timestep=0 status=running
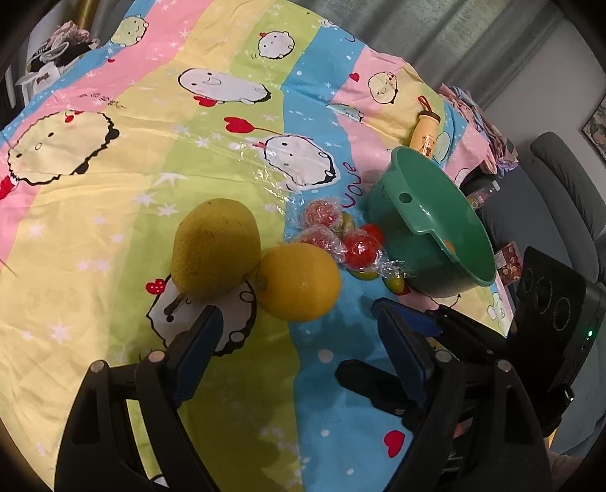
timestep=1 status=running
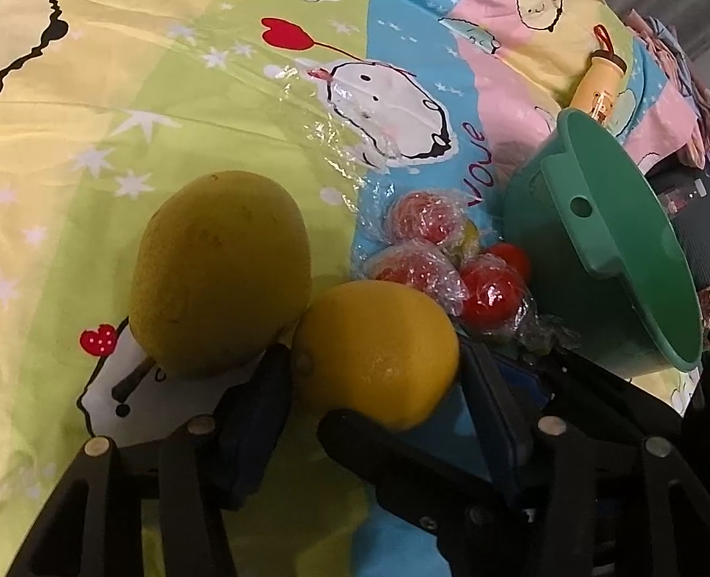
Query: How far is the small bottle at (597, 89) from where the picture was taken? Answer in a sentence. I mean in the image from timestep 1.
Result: Measured from the camera, the small bottle at (597, 89) is 423 millimetres away.
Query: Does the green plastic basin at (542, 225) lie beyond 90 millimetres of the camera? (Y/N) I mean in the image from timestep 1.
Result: Y
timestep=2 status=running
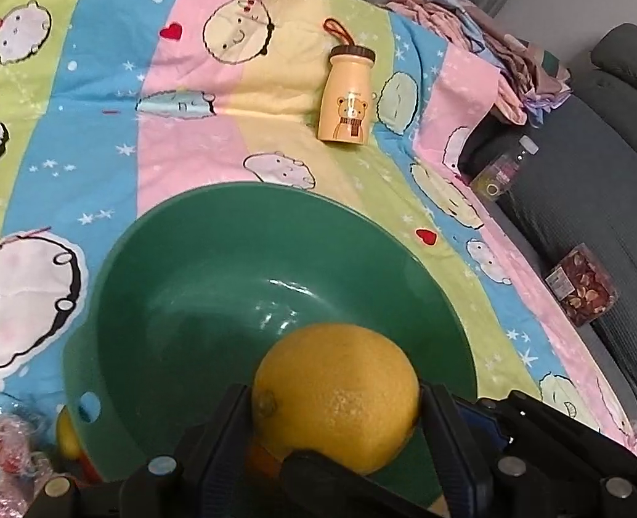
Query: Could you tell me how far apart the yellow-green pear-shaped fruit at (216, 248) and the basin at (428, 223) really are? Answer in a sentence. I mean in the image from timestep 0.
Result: The direct distance between the yellow-green pear-shaped fruit at (216, 248) and the basin at (428, 223) works out to 166 millimetres.
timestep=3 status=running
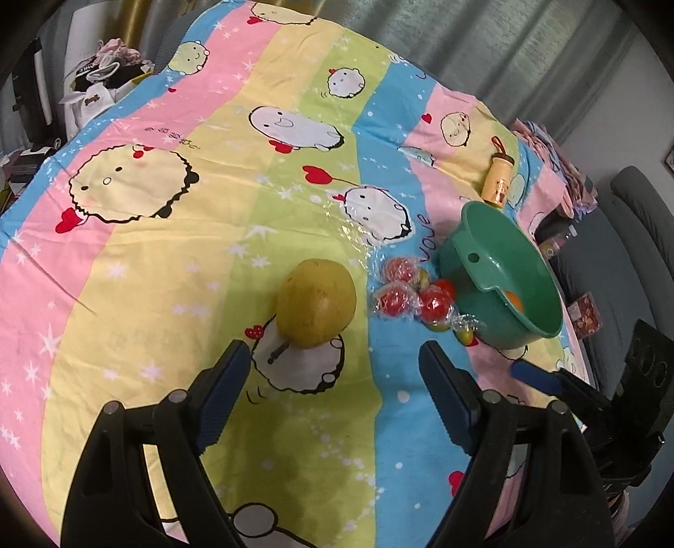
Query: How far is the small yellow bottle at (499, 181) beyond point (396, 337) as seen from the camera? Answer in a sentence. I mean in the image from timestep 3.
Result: Compared with point (396, 337), the small yellow bottle at (499, 181) is farther from the lens by 295 millimetres.
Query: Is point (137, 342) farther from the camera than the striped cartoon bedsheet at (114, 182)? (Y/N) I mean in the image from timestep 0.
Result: N
